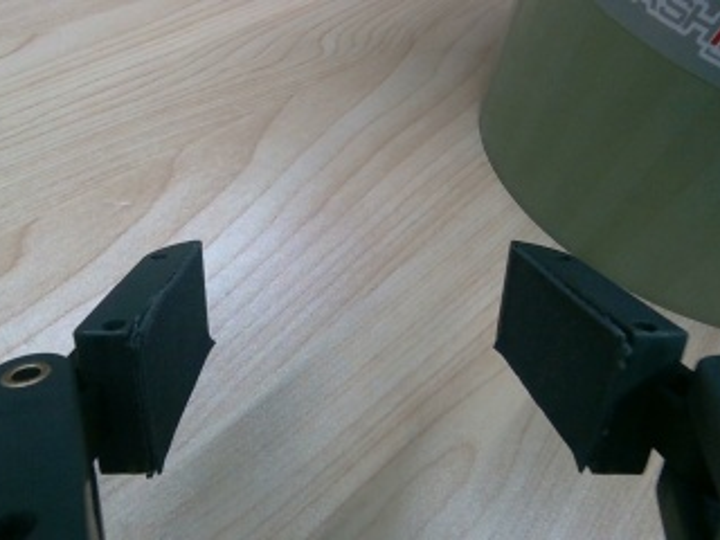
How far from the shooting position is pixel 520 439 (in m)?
0.13

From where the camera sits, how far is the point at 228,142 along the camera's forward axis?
0.17 meters

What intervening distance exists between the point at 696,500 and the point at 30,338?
14.0 centimetres

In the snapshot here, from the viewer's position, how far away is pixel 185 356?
0.09 metres

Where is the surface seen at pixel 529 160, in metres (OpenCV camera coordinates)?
(0.057, -0.037, 0.172)

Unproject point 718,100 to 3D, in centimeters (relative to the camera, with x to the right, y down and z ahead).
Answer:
(8.2, -3.9, 11.9)

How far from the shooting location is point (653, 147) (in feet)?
0.45

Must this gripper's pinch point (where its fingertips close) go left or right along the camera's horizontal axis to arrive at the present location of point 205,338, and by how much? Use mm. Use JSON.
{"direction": "left", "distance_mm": 32}

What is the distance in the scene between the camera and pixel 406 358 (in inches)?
5.40

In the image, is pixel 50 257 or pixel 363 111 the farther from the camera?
pixel 363 111

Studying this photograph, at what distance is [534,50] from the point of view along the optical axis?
15.9 centimetres

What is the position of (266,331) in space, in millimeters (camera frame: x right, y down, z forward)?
(-26, 17, 134)

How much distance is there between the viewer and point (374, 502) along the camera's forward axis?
0.11m

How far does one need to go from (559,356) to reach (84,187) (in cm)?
14.5

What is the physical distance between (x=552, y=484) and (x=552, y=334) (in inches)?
2.27

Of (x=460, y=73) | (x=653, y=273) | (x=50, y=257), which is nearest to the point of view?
(x=50, y=257)

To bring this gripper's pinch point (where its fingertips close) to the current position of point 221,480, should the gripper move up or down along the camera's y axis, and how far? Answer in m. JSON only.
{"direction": "down", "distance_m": 0.041}

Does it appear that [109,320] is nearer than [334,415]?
Yes

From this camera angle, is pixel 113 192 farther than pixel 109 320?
Yes

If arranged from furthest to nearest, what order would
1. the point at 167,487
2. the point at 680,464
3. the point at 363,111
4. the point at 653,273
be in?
1. the point at 363,111
2. the point at 653,273
3. the point at 167,487
4. the point at 680,464

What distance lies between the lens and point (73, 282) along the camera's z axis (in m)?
0.13

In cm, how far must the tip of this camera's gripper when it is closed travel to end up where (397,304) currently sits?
3.5

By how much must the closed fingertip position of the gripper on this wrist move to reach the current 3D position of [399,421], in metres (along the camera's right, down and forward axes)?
(0.010, 0.031, 0.012)

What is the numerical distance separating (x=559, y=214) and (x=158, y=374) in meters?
0.14

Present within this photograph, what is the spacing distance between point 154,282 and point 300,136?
0.382 ft

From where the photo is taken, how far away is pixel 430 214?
172mm

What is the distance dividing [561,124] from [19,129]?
0.18 metres
